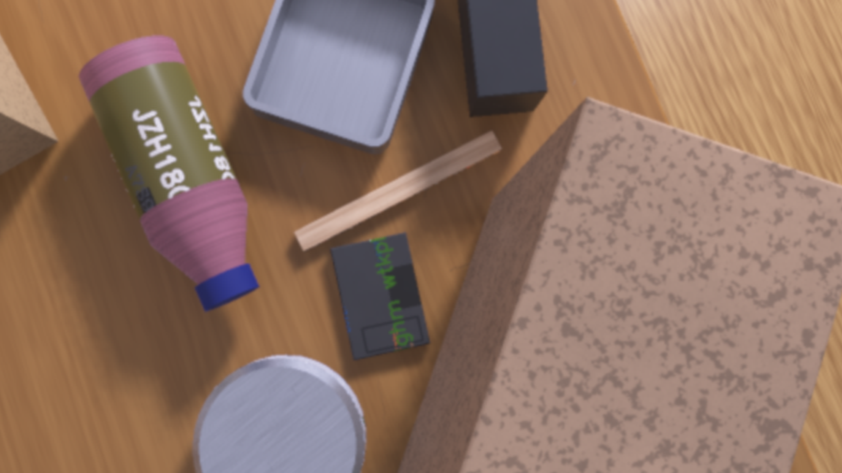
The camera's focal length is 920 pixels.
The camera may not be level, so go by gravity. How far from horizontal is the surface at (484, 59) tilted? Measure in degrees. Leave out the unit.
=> 0
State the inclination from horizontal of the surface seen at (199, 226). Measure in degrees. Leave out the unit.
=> 27
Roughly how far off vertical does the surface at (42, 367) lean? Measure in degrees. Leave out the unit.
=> 90
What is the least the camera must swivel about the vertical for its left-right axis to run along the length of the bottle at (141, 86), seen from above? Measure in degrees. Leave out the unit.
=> 65
